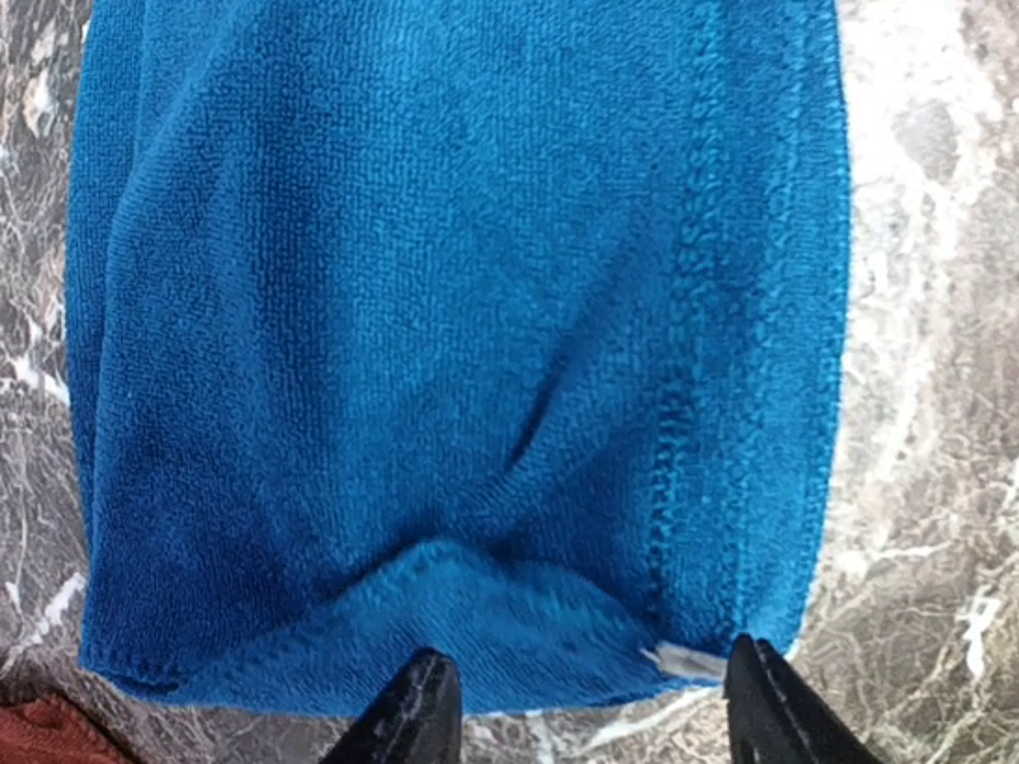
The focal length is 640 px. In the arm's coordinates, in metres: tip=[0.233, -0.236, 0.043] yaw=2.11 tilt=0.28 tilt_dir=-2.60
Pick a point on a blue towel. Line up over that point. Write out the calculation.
Blue towel: pixel (456, 242)
Going straight down, the gripper lands at: (593, 590)
Gap right in the picture ≈ -0.022 m
Gap up in the picture ≈ 0.068 m
Picture right, in the arm's axes = (cos(yaw), sin(yaw)) = (cos(2.11), sin(2.11)) = (-0.513, 0.858)
Picture up, in the arm's axes = (-sin(yaw), cos(yaw)) = (-0.858, -0.513)
Move = gap right * picture right + gap up * picture up = -0.022 * (-0.513, 0.858) + 0.068 * (-0.858, -0.513) = (-0.047, -0.054) m
New position = tip + move = (0.233, -0.236) + (-0.047, -0.054) = (0.186, -0.290) m
Distance to move = sqrt((-0.047)^2 + (-0.054)^2) = 0.072 m
Lined up to begin with (within 0.02 m)? 0.072 >= 0.02, so no
